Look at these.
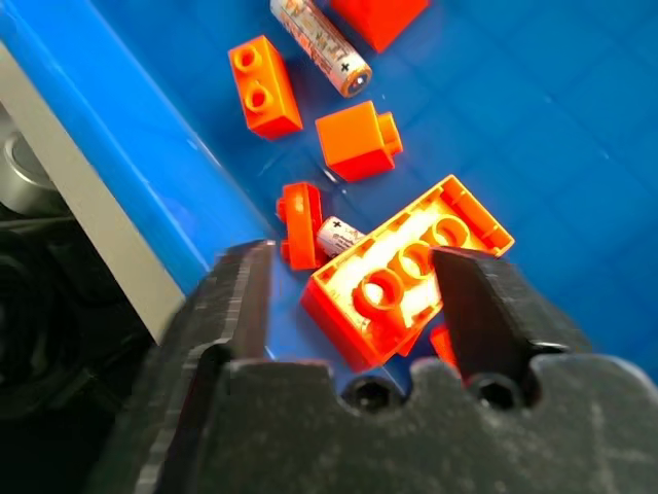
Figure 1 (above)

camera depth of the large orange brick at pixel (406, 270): 125 mm
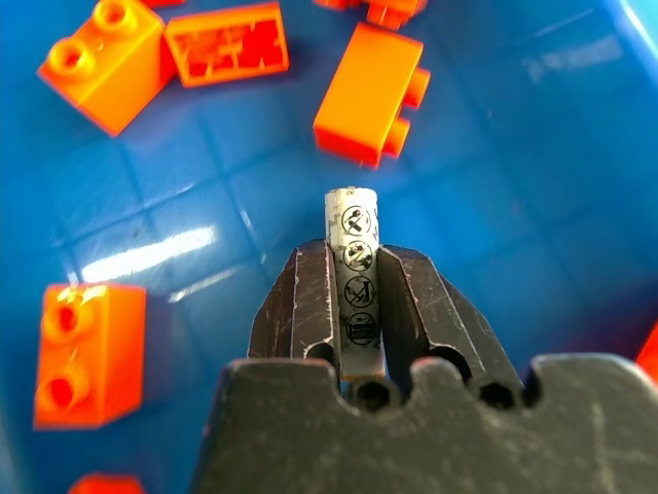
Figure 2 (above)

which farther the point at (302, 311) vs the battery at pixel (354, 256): the battery at pixel (354, 256)
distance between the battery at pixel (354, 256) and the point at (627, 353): 77 mm
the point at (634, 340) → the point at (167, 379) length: 124 mm
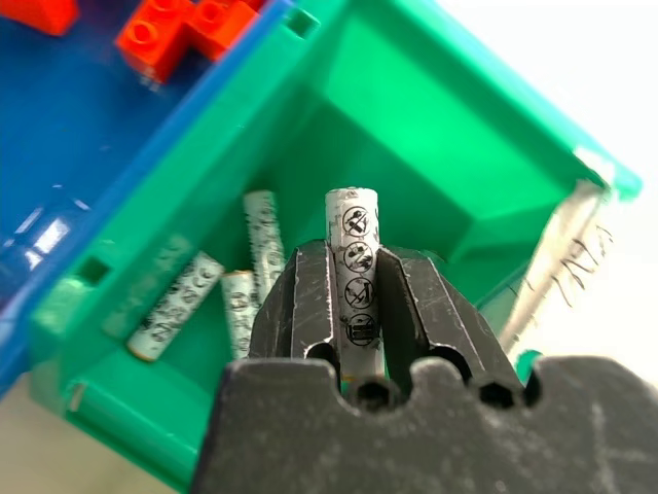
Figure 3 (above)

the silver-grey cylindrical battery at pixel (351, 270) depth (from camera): 98 mm
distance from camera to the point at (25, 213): 160 mm
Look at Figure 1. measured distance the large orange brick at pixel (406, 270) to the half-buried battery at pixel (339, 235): 30 mm
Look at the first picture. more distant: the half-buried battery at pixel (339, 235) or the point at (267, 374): the half-buried battery at pixel (339, 235)
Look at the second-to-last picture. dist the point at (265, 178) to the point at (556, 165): 83 mm
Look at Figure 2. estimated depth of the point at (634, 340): 106 mm
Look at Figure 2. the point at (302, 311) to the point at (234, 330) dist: 44 mm
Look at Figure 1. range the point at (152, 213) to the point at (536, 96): 132 mm
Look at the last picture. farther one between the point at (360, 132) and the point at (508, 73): the point at (360, 132)
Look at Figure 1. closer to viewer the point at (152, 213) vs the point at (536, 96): the point at (152, 213)
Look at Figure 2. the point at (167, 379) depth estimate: 107 mm
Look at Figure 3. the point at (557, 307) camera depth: 117 mm
